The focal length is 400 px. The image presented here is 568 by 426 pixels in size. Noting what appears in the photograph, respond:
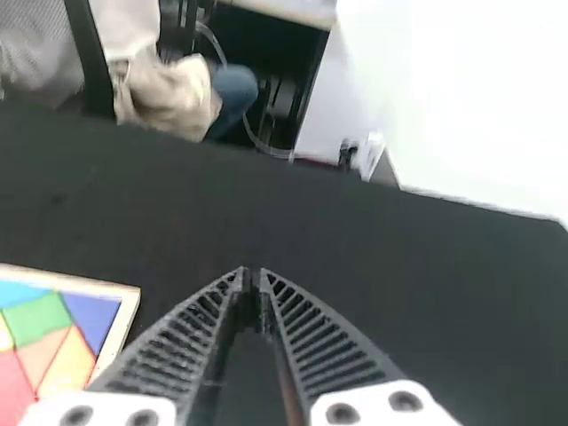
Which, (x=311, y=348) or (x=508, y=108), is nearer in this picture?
(x=311, y=348)

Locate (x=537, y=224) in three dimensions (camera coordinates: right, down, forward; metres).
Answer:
(0.320, 0.022, 0.502)

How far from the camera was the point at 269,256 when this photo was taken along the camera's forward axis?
1.200 feet

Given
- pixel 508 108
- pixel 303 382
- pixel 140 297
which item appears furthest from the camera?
pixel 508 108

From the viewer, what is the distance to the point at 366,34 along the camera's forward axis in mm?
1141

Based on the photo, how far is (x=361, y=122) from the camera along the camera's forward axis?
1.216 m

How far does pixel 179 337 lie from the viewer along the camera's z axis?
0.093 metres

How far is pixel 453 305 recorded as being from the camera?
0.369 m

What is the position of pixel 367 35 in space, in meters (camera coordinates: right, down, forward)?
(0.249, -0.480, 1.138)

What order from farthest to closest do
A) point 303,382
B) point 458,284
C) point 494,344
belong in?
point 458,284 → point 494,344 → point 303,382

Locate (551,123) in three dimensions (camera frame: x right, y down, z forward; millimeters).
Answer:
(485, -147, 718)

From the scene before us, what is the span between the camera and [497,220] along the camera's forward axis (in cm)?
48.8

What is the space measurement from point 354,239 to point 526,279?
184 mm

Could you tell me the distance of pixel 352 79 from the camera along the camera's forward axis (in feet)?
4.005

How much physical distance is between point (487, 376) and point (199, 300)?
30.2 centimetres

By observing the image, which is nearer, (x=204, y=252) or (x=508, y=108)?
(x=204, y=252)

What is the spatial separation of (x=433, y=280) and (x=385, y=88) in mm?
836

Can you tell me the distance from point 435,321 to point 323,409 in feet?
1.018

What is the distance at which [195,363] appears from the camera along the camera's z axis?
0.086 meters

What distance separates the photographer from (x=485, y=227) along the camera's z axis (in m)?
0.471

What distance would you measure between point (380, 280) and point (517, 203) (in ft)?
1.828

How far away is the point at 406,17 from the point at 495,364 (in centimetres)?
91.9

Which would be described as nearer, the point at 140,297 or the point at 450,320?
the point at 140,297
